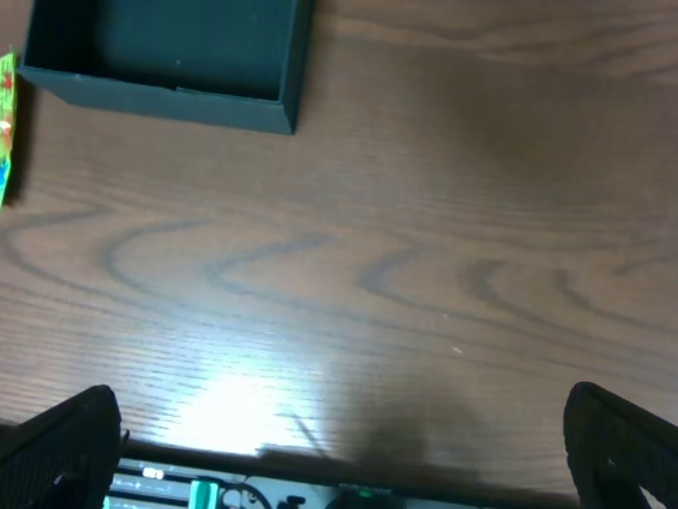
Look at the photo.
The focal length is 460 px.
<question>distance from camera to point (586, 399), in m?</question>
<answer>approximately 0.088 meters</answer>
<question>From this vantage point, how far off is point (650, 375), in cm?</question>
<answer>approximately 41.2 centimeters</answer>
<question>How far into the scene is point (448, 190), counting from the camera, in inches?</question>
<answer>approximately 16.2 inches</answer>
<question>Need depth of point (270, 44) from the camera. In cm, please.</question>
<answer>approximately 41.0 centimeters</answer>
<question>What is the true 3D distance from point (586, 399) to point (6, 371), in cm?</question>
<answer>approximately 47.3 centimeters</answer>
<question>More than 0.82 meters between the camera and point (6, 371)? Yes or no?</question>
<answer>no</answer>
